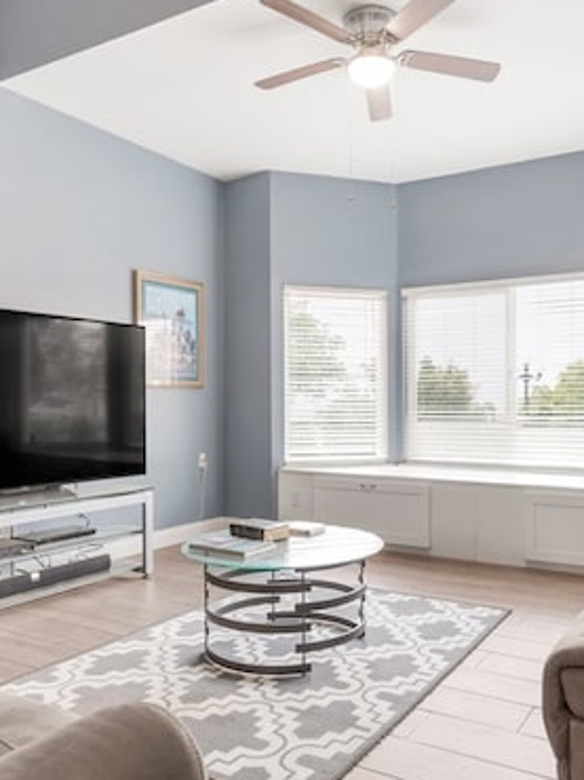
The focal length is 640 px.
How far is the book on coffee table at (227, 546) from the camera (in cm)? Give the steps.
Opposite edges: (189, 541), (271, 551)
Actual span ≈ 36.0 cm
Span in pixels = √((271 - 189)² + (551 - 541)²) = 83 px
Distance = focal length · actual span / span in pixels = 640 · 36.0 / 83 = 277.6 cm
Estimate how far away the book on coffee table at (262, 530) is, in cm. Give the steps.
Opposite edges: (228, 527), (289, 533)
Actual span ≈ 28.4 cm
Span in pixels = √((289 - 228)² + (533 - 527)²) = 61 px
Distance = focal length · actual span / span in pixels = 640 · 28.4 / 61 = 298.0 cm
